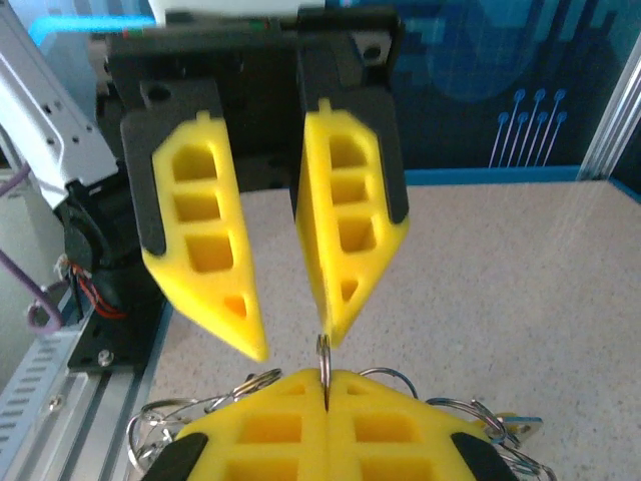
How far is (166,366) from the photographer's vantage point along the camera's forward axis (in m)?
0.37

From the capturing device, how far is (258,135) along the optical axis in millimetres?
138

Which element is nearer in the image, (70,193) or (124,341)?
(70,193)

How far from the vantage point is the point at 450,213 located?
1.969 feet

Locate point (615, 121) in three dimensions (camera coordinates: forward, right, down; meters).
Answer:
(0.696, 0.527, -0.220)

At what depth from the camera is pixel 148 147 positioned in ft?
0.32

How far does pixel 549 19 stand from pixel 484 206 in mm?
307

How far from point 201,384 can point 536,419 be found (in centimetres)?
29.3

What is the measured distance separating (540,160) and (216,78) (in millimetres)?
793

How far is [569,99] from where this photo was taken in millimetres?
684

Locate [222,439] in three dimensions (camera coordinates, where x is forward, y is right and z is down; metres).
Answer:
(0.063, -0.016, 0.031)

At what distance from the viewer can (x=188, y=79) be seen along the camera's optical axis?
0.11 m

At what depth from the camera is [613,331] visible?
0.42m

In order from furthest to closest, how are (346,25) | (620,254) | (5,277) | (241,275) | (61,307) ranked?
(620,254) > (5,277) > (61,307) > (346,25) > (241,275)

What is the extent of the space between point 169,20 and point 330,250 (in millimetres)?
108

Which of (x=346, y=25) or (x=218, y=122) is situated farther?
(x=346, y=25)

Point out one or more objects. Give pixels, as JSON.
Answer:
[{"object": "thin silver ring", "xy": [324, 351]}]

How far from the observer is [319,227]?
104mm
